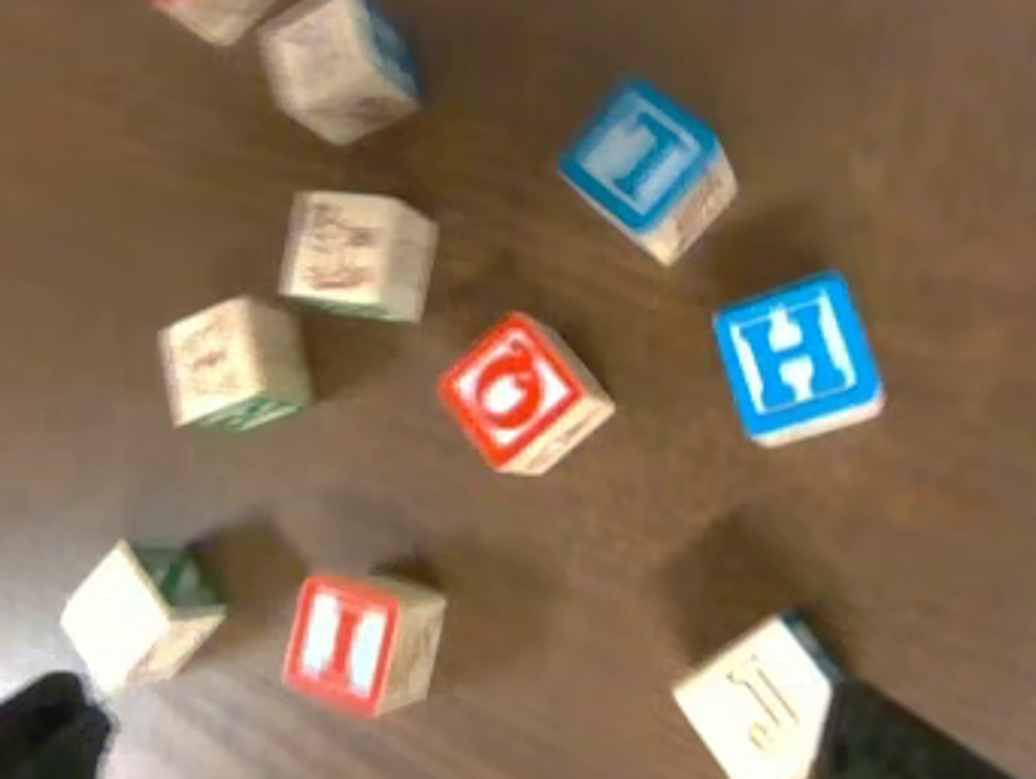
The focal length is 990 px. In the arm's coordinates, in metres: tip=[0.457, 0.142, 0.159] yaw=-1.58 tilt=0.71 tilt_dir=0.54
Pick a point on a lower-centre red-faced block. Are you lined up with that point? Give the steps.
Lower-centre red-faced block: at (361, 647)
Going straight down, the gripper lands at: (726, 604)
Offset right in the picture ≈ -0.087 m
Offset up in the picture ≈ -0.012 m
Picture right, in the arm's axes = (cos(yaw), sin(yaw)) = (cos(-1.58), sin(-1.58)) = (-0.009, -1.000)
Picture up, in the arm's axes = (-sin(yaw), cos(yaw)) = (1.000, -0.009)
Move = offset right × picture right + offset up × picture up = -0.087 × (-0.009, -1.000) + (-0.012) × (1.000, -0.009) = (-0.011, 0.087) m
Goal = tip + move = (0.457, 0.142) + (-0.011, 0.087) = (0.446, 0.229) m
Length of the move = √((-0.011)² + 0.087²) = 0.088 m
Lined up (within 0.02 m)? 0.088 ≥ 0.02, so no
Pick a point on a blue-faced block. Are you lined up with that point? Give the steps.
Blue-faced block: at (801, 365)
Going straight down, the gripper lands at: (726, 604)
Offset right in the picture ≈ 0.024 m
Offset up in the picture ≈ 0.054 m
Picture right, in the arm's axes = (cos(yaw), sin(yaw)) = (cos(-1.58), sin(-1.58)) = (-0.009, -1.000)
Picture up, in the arm's axes = (-sin(yaw), cos(yaw)) = (1.000, -0.009)
Move = offset right × picture right + offset up × picture up = 0.024 × (-0.009, -1.000) + 0.054 × (1.000, -0.009) = (0.054, -0.024) m
Goal = tip + move = (0.457, 0.142) + (0.054, -0.024) = (0.511, 0.118) m
Length of the move = √(0.054² + (-0.024)²) = 0.059 m
Lined up (within 0.02 m)? 0.059 ≥ 0.02, so no
